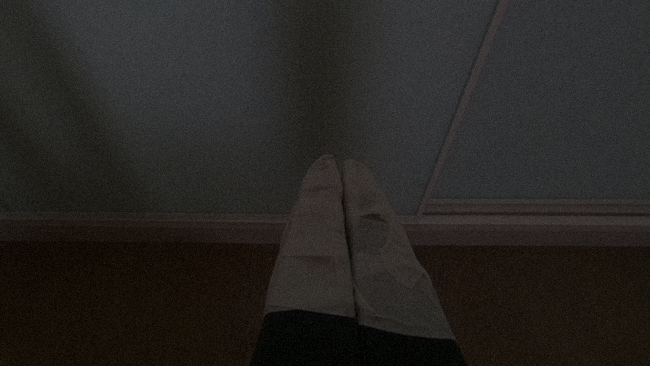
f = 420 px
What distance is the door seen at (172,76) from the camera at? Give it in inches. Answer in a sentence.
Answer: The door seen at (172,76) has a depth from the camera of 22.3 in.
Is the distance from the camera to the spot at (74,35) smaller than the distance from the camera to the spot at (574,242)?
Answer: Yes
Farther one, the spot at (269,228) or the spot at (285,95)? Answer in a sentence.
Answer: Between the spot at (269,228) and the spot at (285,95), the object deeper in the scene is the spot at (269,228).
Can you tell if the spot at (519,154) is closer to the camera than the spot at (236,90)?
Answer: No
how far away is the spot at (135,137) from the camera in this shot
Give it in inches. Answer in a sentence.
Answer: The estimated depth of the spot at (135,137) from the camera is 25.9 in.
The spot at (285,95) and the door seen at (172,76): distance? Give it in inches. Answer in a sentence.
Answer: The segment joining the spot at (285,95) and the door seen at (172,76) has a length of 6.2 in.
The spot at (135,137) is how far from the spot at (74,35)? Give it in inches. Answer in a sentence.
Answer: The spot at (135,137) lies at a distance from the spot at (74,35) of about 7.3 in.
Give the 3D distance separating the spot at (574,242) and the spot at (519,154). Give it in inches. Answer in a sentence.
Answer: Going straight from the spot at (574,242) to the spot at (519,154) covers 14.1 in.
